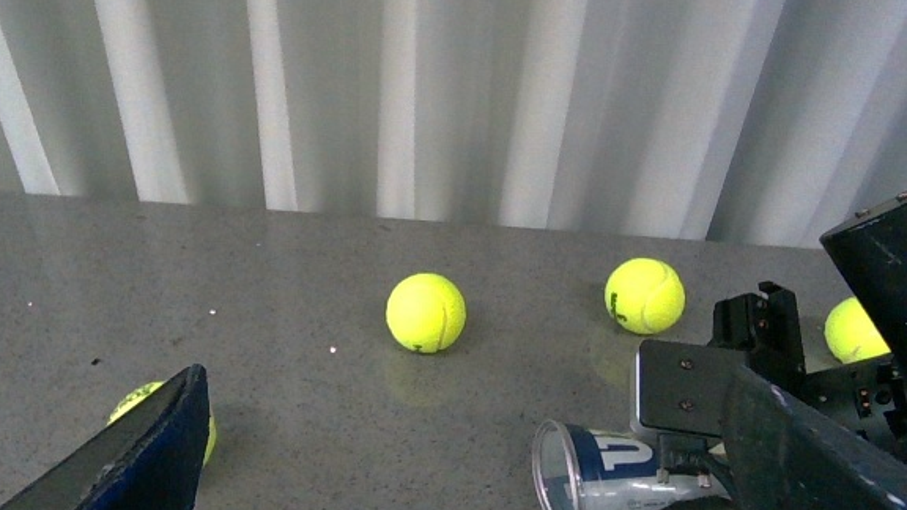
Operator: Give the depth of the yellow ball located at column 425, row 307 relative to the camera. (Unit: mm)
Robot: About 517 mm
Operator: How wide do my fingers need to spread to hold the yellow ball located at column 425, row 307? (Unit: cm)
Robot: About 6.6 cm
